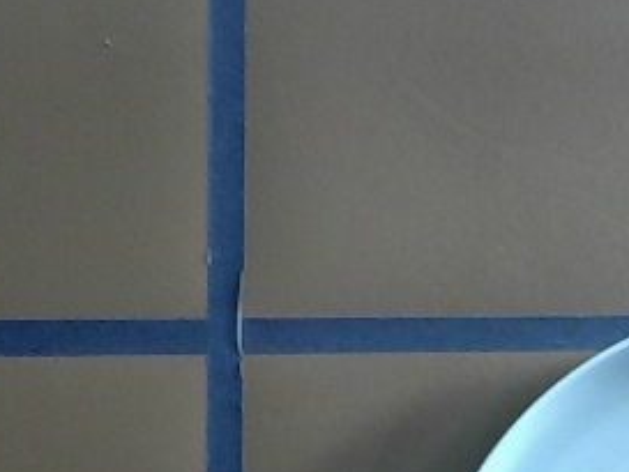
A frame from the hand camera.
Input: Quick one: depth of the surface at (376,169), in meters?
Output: Maybe 0.299 m.
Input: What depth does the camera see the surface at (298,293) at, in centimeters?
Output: It's 29.5 cm away.
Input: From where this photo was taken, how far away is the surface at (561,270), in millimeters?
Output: That's 302 mm.
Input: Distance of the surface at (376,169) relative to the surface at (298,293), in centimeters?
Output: The distance is about 4.0 cm.
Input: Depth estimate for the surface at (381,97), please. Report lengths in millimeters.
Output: It's about 299 mm away.
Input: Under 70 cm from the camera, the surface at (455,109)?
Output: yes
